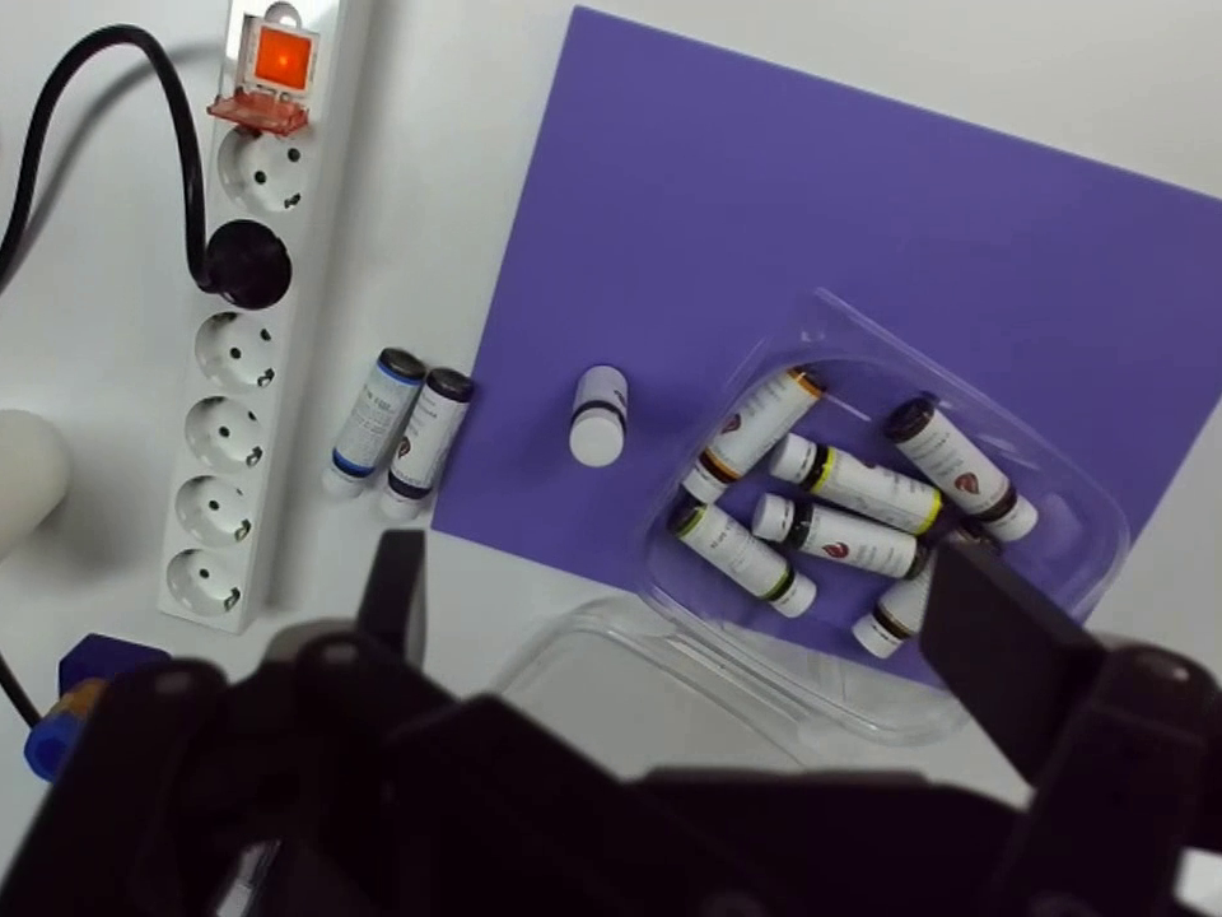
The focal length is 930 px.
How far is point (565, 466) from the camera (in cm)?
47.4
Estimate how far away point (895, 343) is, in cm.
43.0
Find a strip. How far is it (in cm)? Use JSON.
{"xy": [233, 394], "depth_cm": 44.1}
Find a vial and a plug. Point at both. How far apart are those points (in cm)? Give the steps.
Vial: pixel (598, 414), depth ≈ 38.3 cm
Plug: pixel (247, 266), depth ≈ 40.1 cm
Gap in the image plane ≈ 16.2 cm
Depth gap = 40.1 - 38.3 = 1.8 cm
Total distance = sqrt(gap in the image plane^2 + depth gap^2) = sqrt(16.2^2 + 1.8^2) = 16.3 cm
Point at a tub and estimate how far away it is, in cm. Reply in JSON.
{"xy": [1081, 489], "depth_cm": 44.3}
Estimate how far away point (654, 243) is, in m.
0.427
